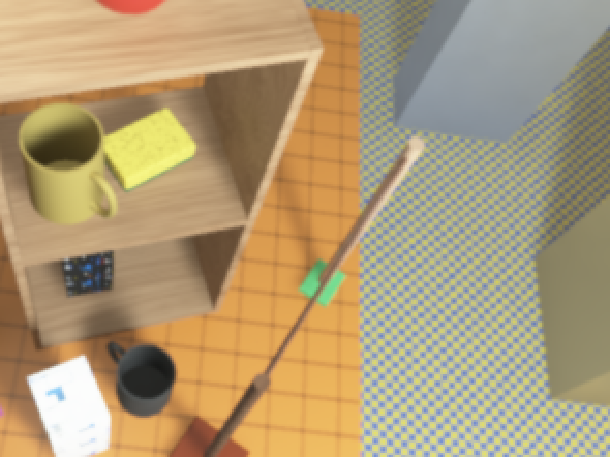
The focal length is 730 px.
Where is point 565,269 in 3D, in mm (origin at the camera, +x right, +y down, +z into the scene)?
(680, 116, 2063)

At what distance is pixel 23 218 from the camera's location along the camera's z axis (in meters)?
0.811

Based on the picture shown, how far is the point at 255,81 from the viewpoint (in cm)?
77.3

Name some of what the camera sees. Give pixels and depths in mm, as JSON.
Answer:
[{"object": "sponge", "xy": [147, 149], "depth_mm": 863}, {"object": "mug", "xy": [61, 149], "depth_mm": 835}]

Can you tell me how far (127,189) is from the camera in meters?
0.856

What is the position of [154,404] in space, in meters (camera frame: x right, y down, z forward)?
(-0.209, 0.244, 0.977)

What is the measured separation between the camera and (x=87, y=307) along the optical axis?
1085 millimetres

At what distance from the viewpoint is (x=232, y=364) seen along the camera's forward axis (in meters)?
1.113

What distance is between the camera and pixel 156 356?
102.9 centimetres

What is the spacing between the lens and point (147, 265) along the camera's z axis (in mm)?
1144

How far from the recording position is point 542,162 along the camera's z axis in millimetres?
2410
